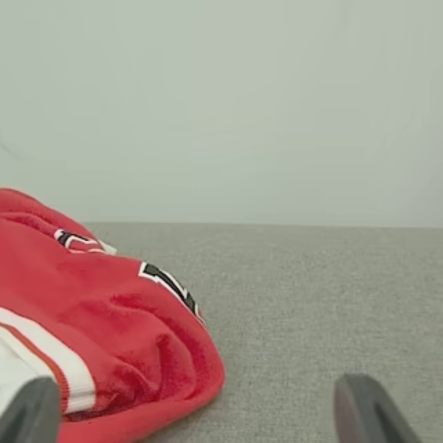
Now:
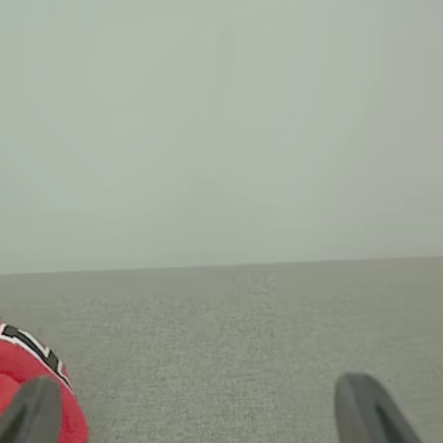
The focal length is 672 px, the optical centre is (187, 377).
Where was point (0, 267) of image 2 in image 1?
[96, 215]
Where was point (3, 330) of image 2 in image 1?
[144, 268]
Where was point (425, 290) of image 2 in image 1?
out of view
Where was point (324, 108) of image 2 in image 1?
out of view
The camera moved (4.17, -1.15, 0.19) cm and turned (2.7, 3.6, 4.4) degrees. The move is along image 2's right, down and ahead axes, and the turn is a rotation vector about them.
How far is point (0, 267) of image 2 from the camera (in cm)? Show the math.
Same point in image 1: (96, 215)
Lens distortion: small
With the camera's turn undone = (96, 215) rotated by (-2.7, -3.6, -4.4) degrees = (43, 256)
Parallax in x = 43 - 0 = 43 px
Pixels from centre = 43 - 187 = -144 px
Depth = (focal length · move right - pixels from centre · move ahead) / parallax = (672 · 4.17 - (-144) · 0.19) / 43 = (2802.24 - (-27.36)) / 43 = 2829.6 / 43 = 65.8 cm
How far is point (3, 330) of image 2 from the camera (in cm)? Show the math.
Same point in image 1: (144, 268)
Lens distortion: small
With the camera's turn undone = (144, 268) rotated by (-2.7, -3.6, -4.4) degrees = (95, 305)
Parallax in x = 95 - 3 = 92 px
Pixels from centre = 95 - 187 = -92 px
Depth = (focal length · move right - pixels from centre · move ahead) / parallax = (672 · 4.17 - (-92) · 0.19) / 92 = (2802.24 - (-17.48)) / 92 = 2819.72 / 92 = 30.6 cm
